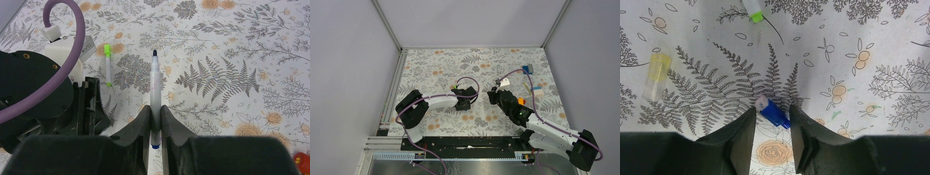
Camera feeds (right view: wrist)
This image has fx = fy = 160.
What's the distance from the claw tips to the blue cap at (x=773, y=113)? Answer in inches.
0.2 inches.
